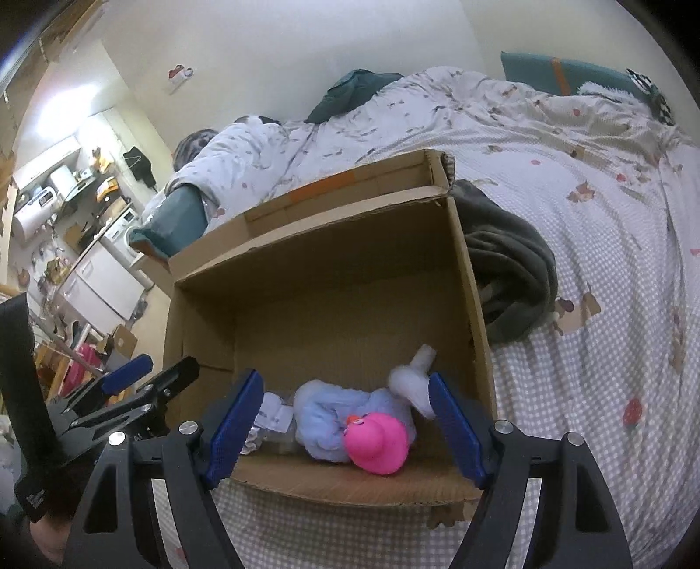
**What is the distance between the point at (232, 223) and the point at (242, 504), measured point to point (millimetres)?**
Approximately 374 mm.

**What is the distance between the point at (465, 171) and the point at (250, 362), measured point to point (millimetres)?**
Approximately 488 mm.

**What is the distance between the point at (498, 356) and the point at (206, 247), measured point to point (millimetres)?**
Approximately 359 mm.

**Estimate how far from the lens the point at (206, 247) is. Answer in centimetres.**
Approximately 31.2 cm.

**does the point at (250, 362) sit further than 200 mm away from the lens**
Yes.

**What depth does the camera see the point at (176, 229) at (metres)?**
Approximately 0.548 m.

